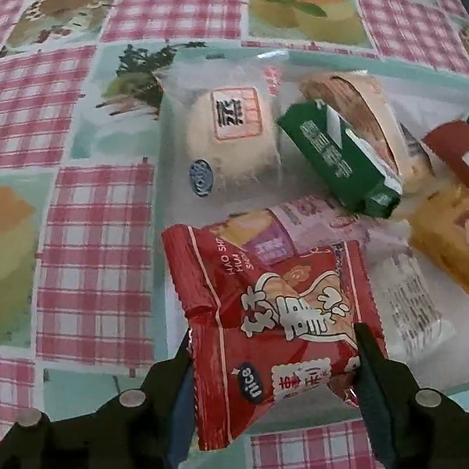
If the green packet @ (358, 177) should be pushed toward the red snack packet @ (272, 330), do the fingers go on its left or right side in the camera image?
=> Right.
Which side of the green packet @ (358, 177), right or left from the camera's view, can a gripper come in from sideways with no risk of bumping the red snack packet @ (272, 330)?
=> Right.
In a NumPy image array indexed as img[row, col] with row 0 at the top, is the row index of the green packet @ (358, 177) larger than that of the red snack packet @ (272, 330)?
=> No.
